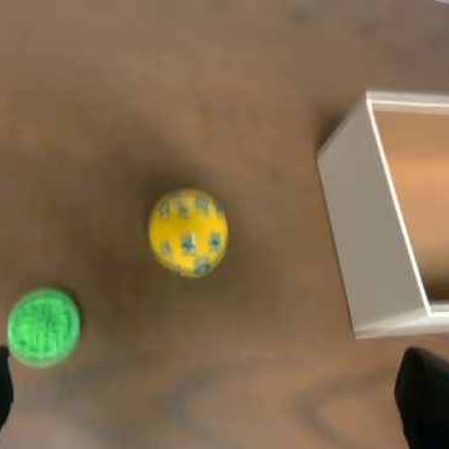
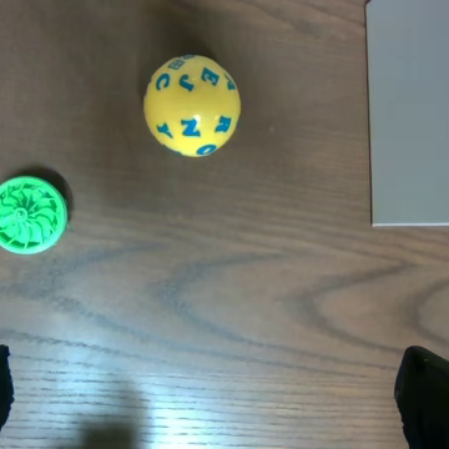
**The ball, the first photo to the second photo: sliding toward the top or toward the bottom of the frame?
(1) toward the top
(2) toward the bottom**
1

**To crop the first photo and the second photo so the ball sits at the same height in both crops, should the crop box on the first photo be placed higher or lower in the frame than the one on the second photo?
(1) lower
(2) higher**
1

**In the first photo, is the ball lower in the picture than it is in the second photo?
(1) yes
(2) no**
1

